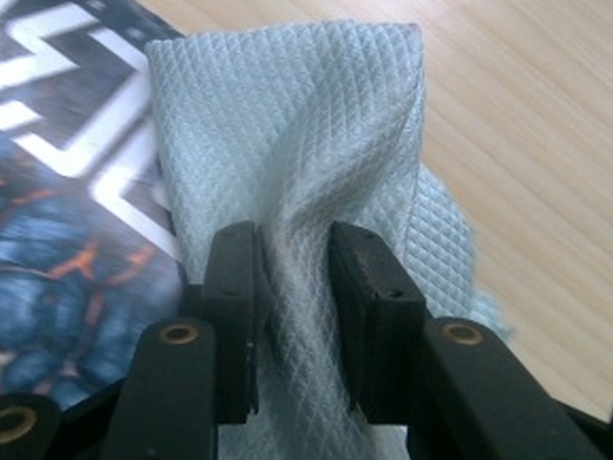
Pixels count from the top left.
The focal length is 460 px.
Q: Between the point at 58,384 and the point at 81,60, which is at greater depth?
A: point at 81,60
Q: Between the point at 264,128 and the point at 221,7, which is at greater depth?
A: point at 221,7
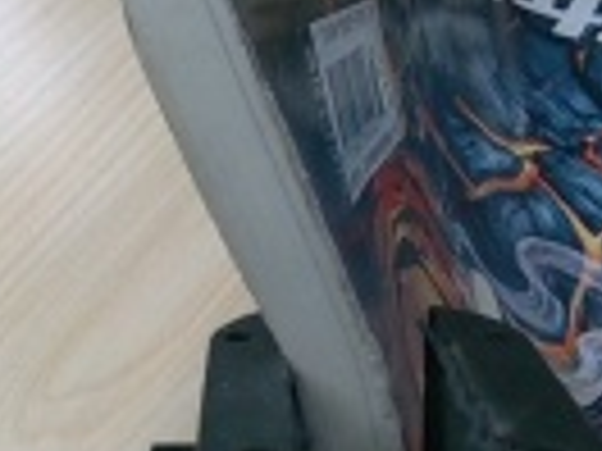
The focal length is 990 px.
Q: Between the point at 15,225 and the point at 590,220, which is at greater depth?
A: point at 15,225
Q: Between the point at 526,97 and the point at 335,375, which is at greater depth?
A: point at 526,97
